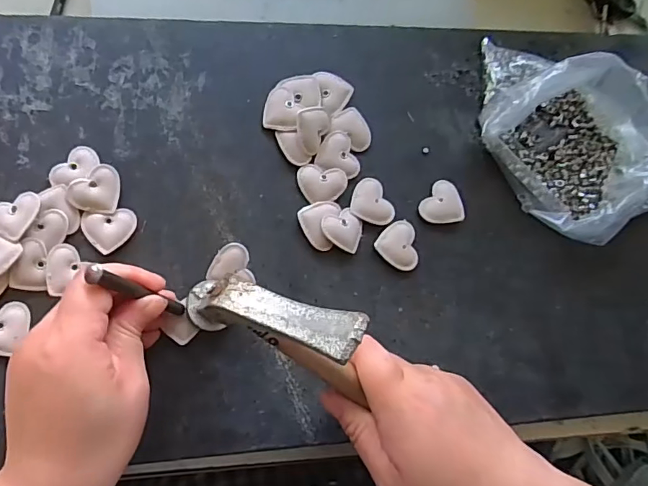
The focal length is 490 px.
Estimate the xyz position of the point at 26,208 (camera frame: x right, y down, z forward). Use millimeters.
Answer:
(-185, -22, 280)

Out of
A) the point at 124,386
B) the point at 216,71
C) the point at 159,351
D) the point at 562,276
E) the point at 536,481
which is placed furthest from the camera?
the point at 562,276

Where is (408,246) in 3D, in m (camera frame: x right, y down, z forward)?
(0.055, 0.003, 0.354)

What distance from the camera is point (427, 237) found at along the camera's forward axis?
360 mm

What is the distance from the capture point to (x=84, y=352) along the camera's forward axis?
21.1 cm

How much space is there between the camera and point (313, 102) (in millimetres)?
354

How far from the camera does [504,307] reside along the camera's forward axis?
1.224 ft

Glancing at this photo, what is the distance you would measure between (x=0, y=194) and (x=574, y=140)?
0.41 m

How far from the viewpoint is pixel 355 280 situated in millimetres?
347

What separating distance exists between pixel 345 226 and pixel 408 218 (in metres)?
0.05

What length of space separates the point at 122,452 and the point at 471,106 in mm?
337

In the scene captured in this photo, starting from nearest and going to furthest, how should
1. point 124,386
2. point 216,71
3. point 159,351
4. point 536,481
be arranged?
point 124,386, point 536,481, point 159,351, point 216,71

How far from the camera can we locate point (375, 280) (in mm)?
351

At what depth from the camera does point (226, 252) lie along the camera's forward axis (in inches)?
12.27

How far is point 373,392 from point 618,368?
21.3 centimetres

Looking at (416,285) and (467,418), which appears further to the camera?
(416,285)

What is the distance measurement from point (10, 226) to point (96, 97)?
0.10 metres

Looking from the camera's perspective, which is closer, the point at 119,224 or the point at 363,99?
the point at 119,224

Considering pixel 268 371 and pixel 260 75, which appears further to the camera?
pixel 260 75

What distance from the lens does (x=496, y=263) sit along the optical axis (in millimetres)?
375

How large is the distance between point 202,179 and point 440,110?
0.614ft

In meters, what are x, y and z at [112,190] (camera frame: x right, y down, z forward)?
(-0.138, -0.034, 0.302)

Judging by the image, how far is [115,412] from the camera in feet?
0.71
